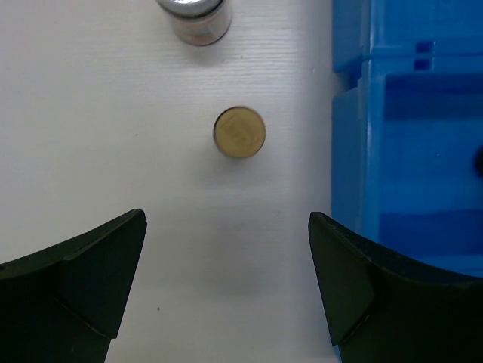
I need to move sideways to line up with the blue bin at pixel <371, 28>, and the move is 9 cm right.
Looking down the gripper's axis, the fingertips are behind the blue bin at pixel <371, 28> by 12 cm.
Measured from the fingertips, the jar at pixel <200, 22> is 17 cm away.
